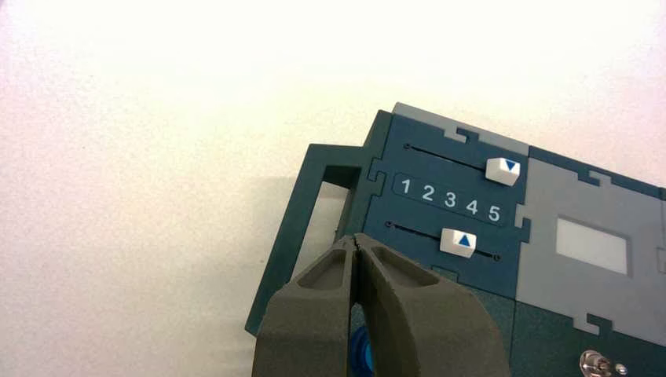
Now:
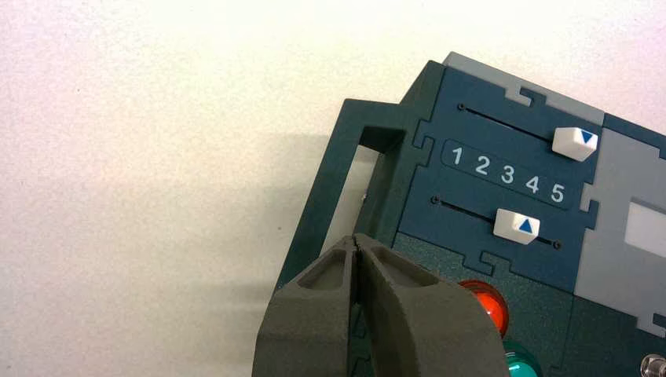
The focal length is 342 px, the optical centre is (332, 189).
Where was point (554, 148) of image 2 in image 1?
[487, 175]
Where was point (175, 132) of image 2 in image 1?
[168, 180]
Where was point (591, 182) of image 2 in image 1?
[523, 203]
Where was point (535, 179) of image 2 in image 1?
[474, 202]
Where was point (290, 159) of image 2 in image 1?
[271, 199]
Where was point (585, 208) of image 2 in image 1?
[519, 225]
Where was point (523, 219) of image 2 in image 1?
[461, 235]
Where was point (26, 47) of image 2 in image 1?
[40, 114]
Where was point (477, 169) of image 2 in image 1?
[424, 196]
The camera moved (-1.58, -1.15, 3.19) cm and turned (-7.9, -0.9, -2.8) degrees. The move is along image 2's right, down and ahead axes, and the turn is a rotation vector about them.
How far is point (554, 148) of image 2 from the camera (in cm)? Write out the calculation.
Match in image 1: (487, 175)
Lens distortion: small
Without the rotation = (487, 175) rotated by (7.9, 0.9, 2.8) degrees = (497, 135)
Shift in x = 497 - 554 = -57 px
Pixels from centre = 497 - 332 = 165 px
Depth = (focal length * move right - pixels from centre * move ahead) / shift = (342 * (-1.58) - 165 * 3.19) / (-57) = (-540.36 - 526.35) / (-57) = -1066.71 / (-57) = 18.7 cm
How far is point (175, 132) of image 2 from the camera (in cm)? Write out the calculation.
Match in image 1: (168, 180)
Lens distortion: small
Without the rotation = (168, 180) rotated by (7.9, 0.9, 2.8) degrees = (174, 125)
Shift in y = 125 - 132 = -7 px, too small to triangulate
Depth by eye: about 25.5 cm
